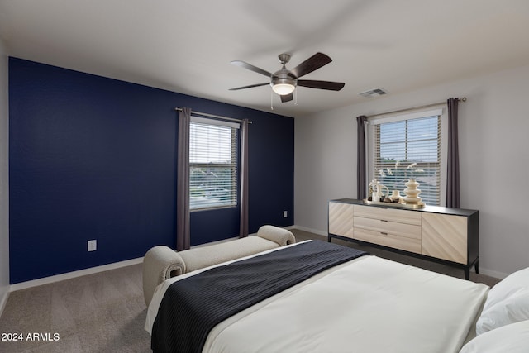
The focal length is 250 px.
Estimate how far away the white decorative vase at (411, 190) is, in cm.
360.0
